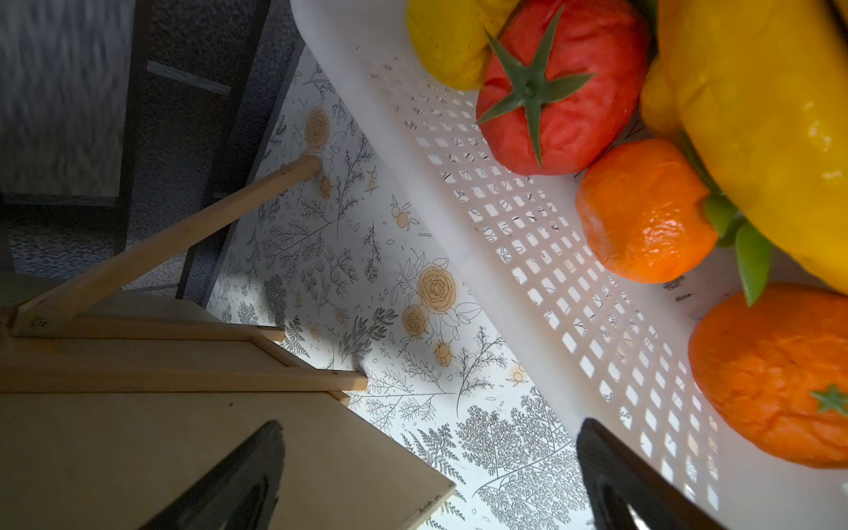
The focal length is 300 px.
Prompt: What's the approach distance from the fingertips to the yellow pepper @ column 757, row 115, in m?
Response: Around 0.033m forward.

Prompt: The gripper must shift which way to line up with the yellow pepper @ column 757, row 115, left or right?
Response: Should be right.

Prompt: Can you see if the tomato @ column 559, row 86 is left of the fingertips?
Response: no

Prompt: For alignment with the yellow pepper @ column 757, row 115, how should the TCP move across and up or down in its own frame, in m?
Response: Move 0.094m right and 0.086m up.

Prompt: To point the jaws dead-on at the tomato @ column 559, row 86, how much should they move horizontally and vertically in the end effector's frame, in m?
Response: Move 0.052m right and 0.095m up.

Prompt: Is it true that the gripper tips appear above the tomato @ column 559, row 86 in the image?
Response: No.

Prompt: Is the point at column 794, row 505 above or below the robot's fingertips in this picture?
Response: The point at column 794, row 505 appears below the robot's fingertips in the picture.

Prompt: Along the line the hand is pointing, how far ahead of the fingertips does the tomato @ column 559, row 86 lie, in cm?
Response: The tomato @ column 559, row 86 is 7.6cm ahead.

